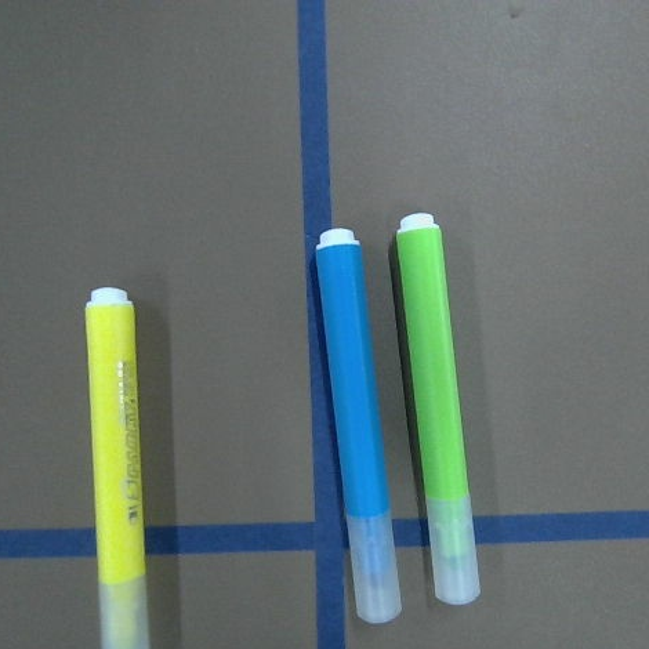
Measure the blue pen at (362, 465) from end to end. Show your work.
Actual span ~ 13.4 cm
Endpoints: (335, 228), (380, 622)
Span in the image = sqrt((380 - 335)**2 + (622 - 228)**2) = 397 px
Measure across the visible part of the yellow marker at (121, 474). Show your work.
Actual span ~ 1.4 cm
Endpoints: (94, 476), (139, 474)
Span in the image = sqrt((139 - 94)**2 + (476 - 474)**2) = 45 px
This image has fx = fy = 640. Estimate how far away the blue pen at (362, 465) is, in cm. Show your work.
Depth = focal length * actual span / span in the image = 640 * 13.4 / 397 = 21.6 cm
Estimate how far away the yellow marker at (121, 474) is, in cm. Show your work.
Depth = focal length * actual span / span in the image = 640 * 1.4 / 45 = 19.9 cm
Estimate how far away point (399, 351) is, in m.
0.228
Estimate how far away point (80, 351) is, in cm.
22.4
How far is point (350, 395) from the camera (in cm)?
21.2
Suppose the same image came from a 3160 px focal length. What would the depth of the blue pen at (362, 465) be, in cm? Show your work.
Depth = focal length * actual span / span in the image = 3160 * 13.4 / 397 = 106.7 cm
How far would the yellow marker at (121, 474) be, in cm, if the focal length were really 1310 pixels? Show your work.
Depth = focal length * actual span / span in the image = 1310 * 1.4 / 45 = 40.8 cm
